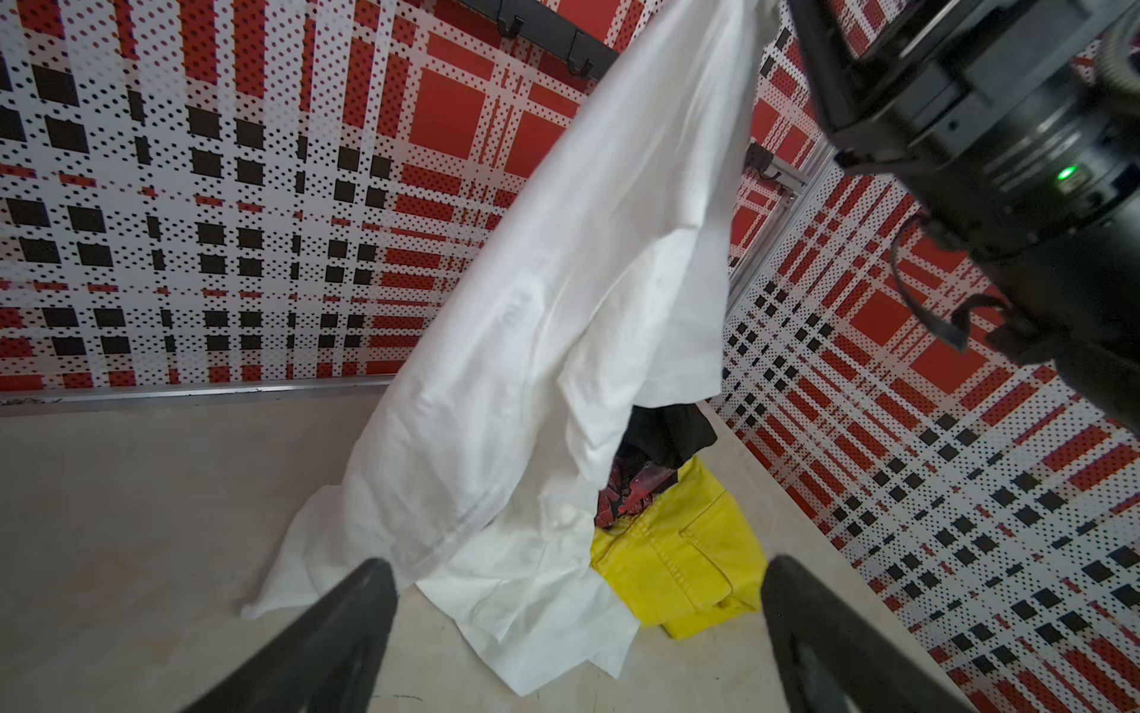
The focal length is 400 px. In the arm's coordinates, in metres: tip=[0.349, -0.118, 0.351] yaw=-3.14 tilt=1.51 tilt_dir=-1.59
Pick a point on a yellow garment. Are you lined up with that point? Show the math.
Yellow garment: at (683, 562)
Spot straight below the gripper: below the picture
Offset right in the picture ≈ 0.244 m
Offset up in the picture ≈ 0.228 m
Picture right, in the arm's axes = (cos(yaw), sin(yaw)) = (cos(-3.14), sin(-3.14)) = (-1.000, -0.002)
Picture up, in the arm's axes = (-sin(yaw), cos(yaw)) = (0.002, -1.000)
Move = offset right * picture right + offset up * picture up = 0.244 * (-1.000, -0.002) + 0.228 * (0.002, -1.000) = (-0.244, -0.228) m
New position = tip + move = (0.349, -0.118) + (-0.244, -0.228) = (0.105, -0.346) m
Length of the move = sqrt((-0.244)^2 + (-0.228)^2) = 0.334 m
Lined up (within 0.02 m)? 0.334 >= 0.02, so no
